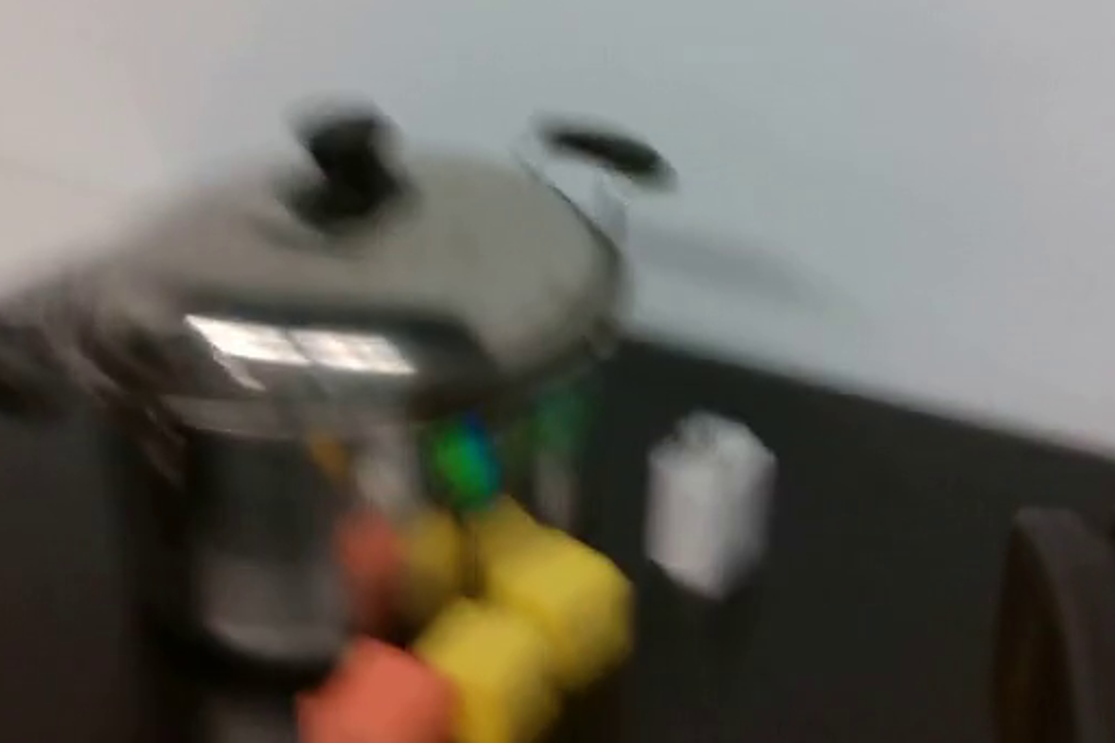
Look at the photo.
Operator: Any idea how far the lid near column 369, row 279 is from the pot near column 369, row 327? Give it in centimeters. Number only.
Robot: 3.7
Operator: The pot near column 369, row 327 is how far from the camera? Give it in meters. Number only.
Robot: 0.478
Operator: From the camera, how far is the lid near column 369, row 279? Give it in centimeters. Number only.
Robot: 51.0
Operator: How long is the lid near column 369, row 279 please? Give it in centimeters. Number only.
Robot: 20.9
